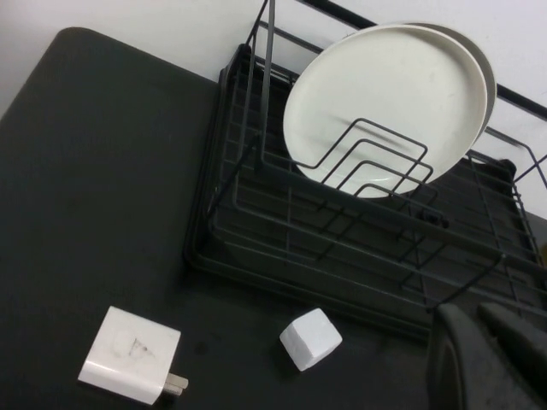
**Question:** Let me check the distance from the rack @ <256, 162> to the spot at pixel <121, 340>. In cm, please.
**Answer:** 15.5 centimeters.

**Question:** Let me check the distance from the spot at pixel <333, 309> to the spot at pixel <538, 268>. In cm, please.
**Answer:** 17.9 centimeters.

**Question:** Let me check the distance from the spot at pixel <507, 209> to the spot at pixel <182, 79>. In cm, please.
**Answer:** 47.3 centimeters.

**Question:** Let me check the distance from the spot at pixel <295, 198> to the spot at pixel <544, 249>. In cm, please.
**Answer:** 39.4 centimeters.

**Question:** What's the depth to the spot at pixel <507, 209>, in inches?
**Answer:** 28.4 inches.

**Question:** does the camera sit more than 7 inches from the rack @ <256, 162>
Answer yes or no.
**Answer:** Yes.

